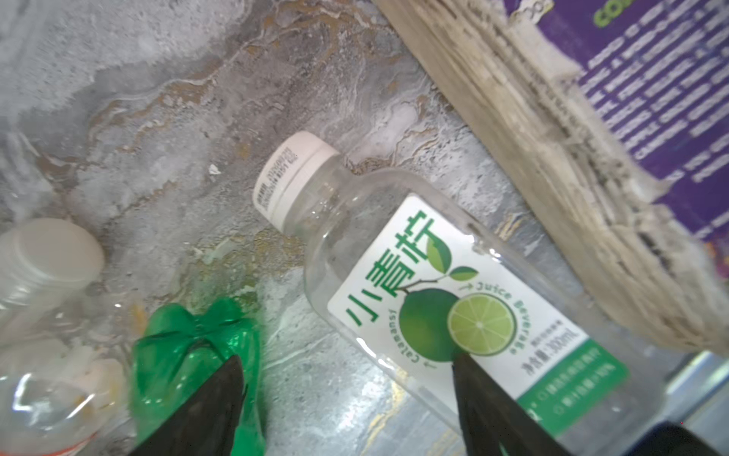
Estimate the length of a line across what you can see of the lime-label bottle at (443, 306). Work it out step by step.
Real size ≈ 20.7 cm
Endpoints: (264, 169), (613, 437)
Apparent size = √((613 - 264)² + (437 - 169)²) = 440 px
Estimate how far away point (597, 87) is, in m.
0.089
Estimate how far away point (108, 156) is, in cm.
15.1
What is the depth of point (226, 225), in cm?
14.6
